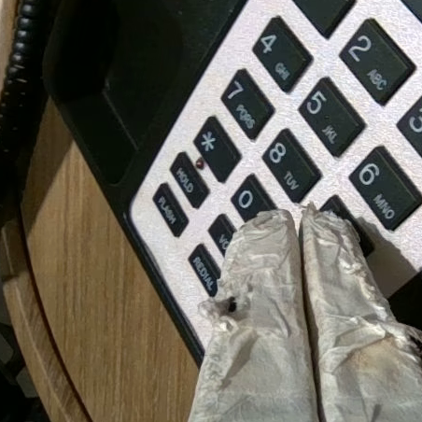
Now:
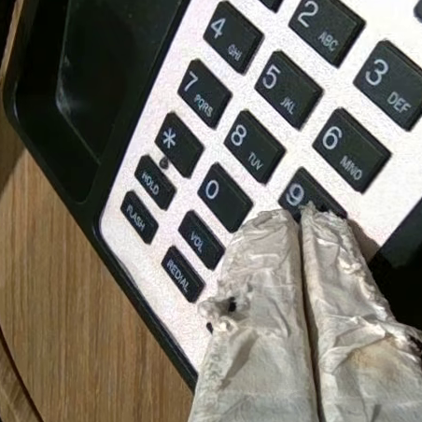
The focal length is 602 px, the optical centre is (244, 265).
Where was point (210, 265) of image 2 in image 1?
hidden
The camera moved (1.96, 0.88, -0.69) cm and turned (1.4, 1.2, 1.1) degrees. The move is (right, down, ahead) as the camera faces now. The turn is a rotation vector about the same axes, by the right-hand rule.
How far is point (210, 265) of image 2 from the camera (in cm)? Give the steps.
Same point in image 1: hidden, so can't triangulate
Depth by eye ≈ 16.3 cm
